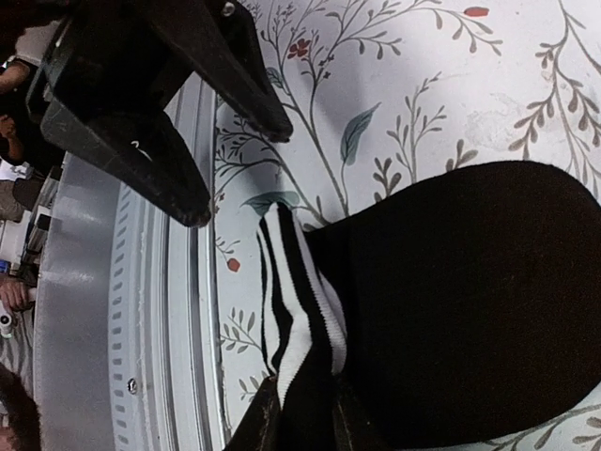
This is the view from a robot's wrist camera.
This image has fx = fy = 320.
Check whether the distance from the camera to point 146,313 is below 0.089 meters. nope
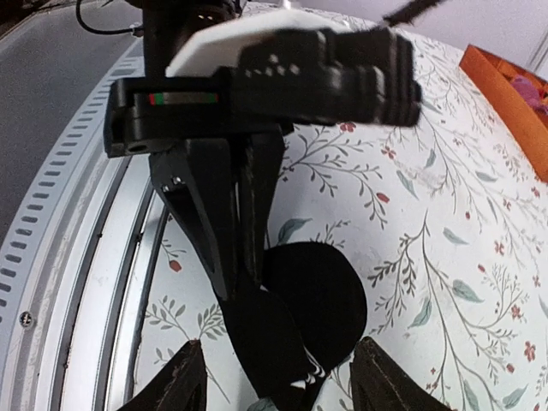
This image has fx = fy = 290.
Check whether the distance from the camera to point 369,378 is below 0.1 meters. yep
